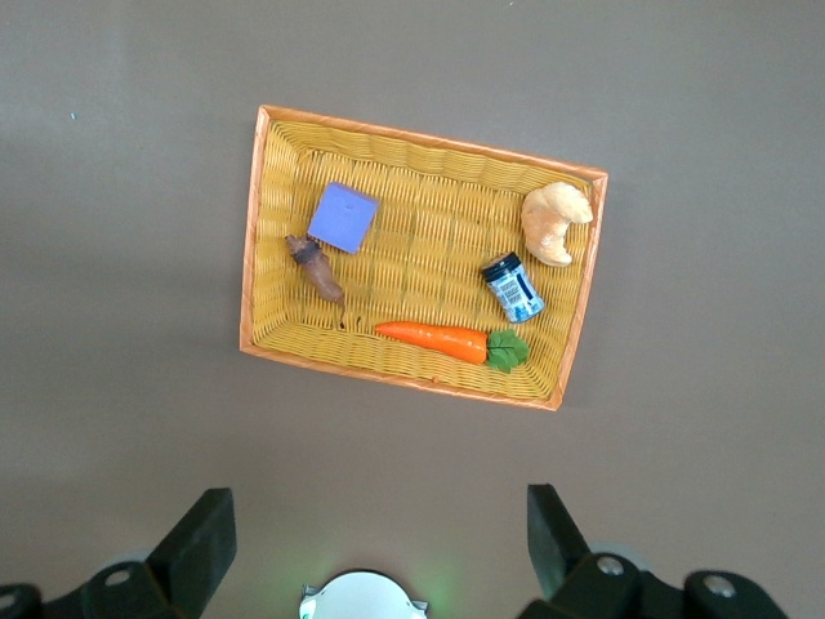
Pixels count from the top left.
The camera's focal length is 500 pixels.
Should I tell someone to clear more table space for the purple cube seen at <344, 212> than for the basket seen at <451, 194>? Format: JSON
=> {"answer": "no"}
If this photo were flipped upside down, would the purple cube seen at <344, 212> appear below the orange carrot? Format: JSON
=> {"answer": "yes"}
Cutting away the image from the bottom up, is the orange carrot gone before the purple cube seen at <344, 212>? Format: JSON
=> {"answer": "yes"}
